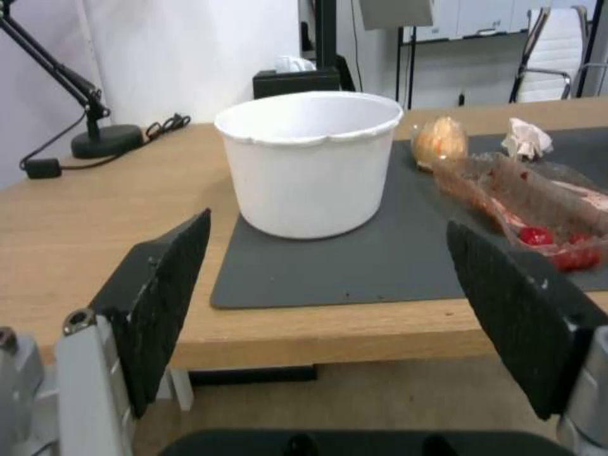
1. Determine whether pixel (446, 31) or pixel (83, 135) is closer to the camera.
Pixel (83, 135).
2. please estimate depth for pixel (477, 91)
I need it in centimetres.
~292 centimeters.
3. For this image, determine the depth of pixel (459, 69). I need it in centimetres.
~284 centimeters.
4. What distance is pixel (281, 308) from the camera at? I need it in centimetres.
~28 centimeters.
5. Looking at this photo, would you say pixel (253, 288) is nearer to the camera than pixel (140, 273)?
No.
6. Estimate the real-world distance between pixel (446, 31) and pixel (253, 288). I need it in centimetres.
~293 centimeters.
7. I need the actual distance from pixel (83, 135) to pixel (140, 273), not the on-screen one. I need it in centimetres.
~77 centimeters.
